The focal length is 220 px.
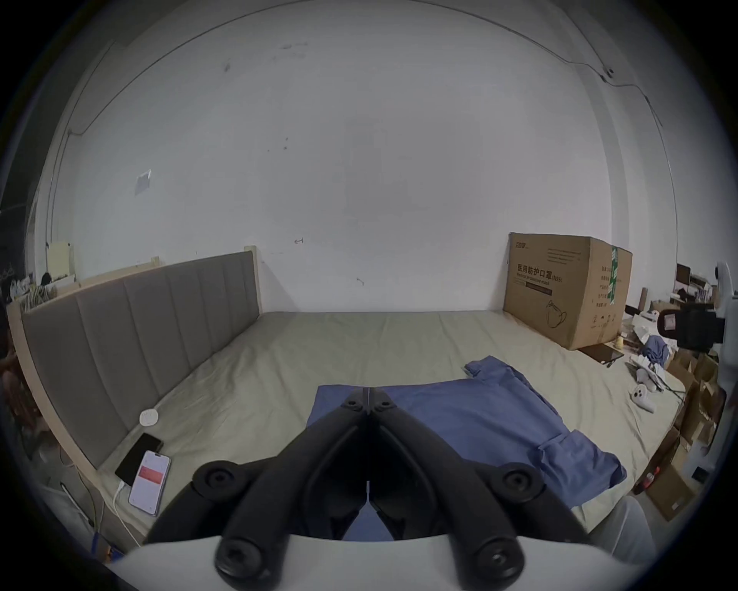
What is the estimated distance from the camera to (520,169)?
1028 millimetres

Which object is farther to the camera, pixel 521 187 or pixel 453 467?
pixel 521 187

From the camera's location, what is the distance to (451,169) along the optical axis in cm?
104.5

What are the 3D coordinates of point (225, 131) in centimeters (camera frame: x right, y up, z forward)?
(-88.8, 102.3, 90.0)

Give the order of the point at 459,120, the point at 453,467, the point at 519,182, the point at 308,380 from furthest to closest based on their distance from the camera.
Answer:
1. the point at 519,182
2. the point at 459,120
3. the point at 308,380
4. the point at 453,467

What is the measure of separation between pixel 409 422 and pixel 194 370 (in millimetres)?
796

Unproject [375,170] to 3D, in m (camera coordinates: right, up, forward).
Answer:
(0.034, 0.671, 1.043)

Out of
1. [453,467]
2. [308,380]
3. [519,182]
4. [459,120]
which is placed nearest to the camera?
[453,467]

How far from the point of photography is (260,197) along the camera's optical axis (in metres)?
1.046

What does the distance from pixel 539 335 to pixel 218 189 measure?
193.0cm

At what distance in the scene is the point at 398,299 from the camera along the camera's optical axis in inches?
48.19

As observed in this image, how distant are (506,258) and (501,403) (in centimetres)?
103.5

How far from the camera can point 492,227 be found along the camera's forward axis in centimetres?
113.8

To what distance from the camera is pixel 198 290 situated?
0.622 metres

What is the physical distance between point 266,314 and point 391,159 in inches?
43.26

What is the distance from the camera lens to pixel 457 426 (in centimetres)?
40.6

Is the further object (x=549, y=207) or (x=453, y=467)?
(x=549, y=207)

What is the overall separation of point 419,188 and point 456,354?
86.7cm

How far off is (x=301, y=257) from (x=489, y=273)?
111.5 centimetres

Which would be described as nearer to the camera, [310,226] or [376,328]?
[376,328]

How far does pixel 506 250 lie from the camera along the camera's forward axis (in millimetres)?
1177

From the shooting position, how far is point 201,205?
101.6 centimetres

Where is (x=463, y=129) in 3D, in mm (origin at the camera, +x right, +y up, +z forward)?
(560, 989, 971)
